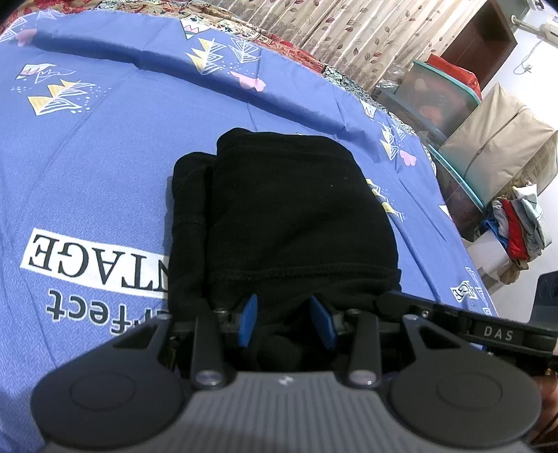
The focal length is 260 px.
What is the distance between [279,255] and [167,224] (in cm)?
9.8

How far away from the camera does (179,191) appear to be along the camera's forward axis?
0.188m

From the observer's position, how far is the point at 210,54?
433mm

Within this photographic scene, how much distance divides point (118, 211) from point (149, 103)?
220 mm

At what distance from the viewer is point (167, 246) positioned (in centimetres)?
17.8

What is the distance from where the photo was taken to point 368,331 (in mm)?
82

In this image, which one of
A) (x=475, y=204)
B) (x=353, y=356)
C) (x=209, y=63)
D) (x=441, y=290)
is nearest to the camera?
(x=353, y=356)

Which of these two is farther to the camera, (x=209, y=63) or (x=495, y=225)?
(x=495, y=225)

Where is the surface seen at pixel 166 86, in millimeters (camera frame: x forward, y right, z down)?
(363, -208, -269)

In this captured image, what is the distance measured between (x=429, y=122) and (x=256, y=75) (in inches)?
36.62

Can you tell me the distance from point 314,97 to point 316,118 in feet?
0.222

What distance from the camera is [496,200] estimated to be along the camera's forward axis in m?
0.682

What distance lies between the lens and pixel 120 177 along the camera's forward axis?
0.189 metres

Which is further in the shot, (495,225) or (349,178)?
(495,225)

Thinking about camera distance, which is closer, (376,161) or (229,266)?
(229,266)

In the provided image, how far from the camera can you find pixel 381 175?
2.117 feet

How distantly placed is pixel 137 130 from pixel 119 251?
0.560 feet

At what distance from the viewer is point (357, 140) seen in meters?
0.661

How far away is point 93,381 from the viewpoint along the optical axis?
0.046 m

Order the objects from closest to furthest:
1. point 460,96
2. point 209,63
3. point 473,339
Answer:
point 473,339 < point 209,63 < point 460,96

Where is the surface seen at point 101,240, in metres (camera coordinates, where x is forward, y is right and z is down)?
(0.147, -0.126, 0.001)

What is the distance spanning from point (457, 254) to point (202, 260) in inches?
25.24

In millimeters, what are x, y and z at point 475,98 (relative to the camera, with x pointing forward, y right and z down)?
(807, 865, -640)
